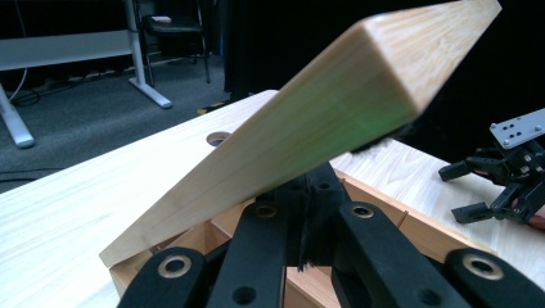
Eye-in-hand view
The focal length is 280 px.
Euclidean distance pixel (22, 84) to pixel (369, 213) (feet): 7.8
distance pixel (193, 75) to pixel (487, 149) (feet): 7.3
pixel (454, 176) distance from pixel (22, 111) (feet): 6.9
